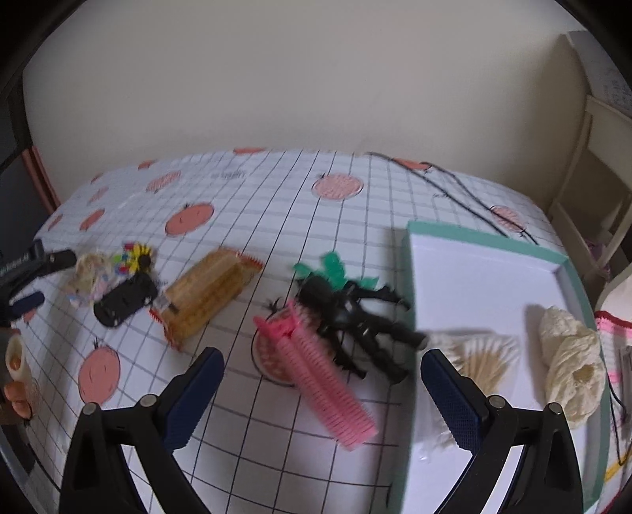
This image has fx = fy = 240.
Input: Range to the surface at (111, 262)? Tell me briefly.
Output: Depth: 23.2 cm.
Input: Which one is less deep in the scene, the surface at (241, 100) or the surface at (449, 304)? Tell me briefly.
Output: The surface at (449, 304) is the nearer one.
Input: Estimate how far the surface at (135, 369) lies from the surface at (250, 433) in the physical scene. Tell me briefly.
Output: approx 11.5 cm
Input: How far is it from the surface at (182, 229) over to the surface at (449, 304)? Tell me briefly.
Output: I get 29.8 cm.
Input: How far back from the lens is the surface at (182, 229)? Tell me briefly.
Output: Roughly 26.0 cm.
